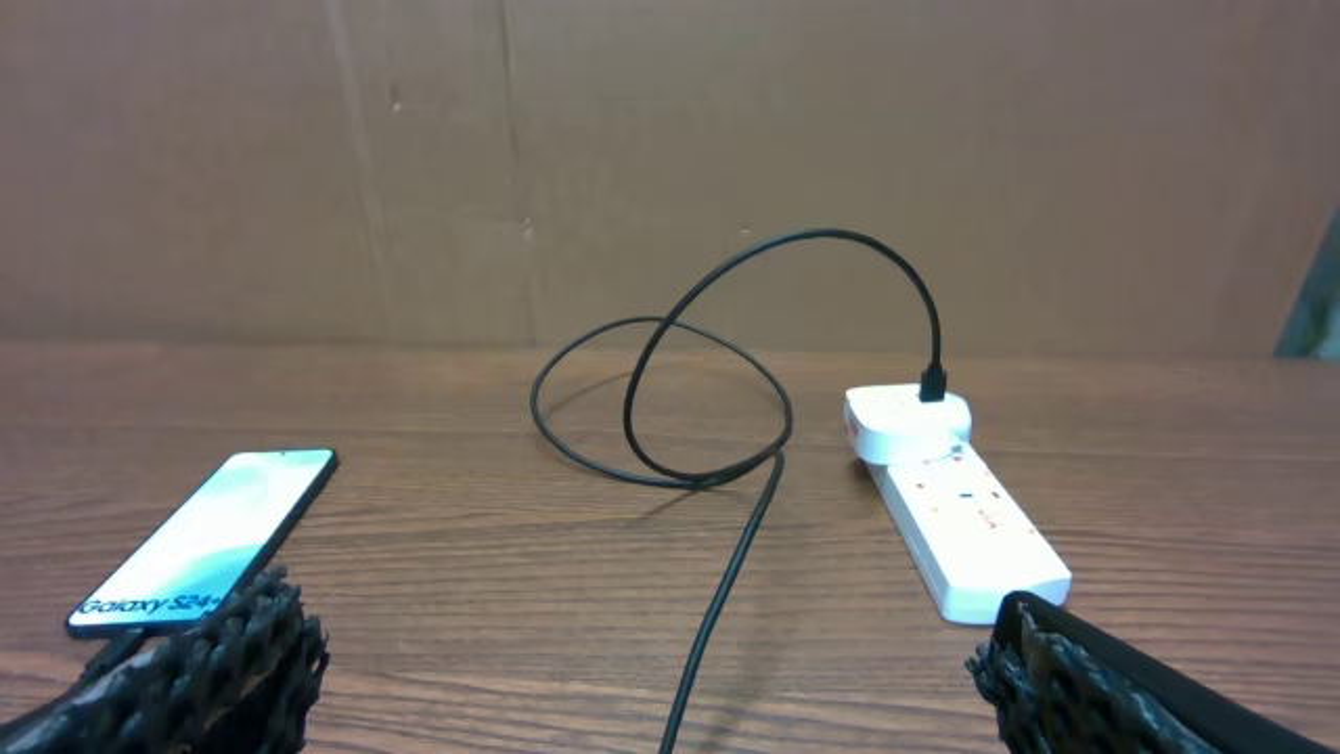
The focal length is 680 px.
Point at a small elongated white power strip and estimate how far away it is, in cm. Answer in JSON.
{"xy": [985, 556], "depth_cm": 33.5}
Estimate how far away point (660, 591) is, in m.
0.354
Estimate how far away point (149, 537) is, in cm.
40.3
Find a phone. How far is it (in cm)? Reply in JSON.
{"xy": [216, 541], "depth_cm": 38.4}
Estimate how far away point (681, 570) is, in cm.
36.8
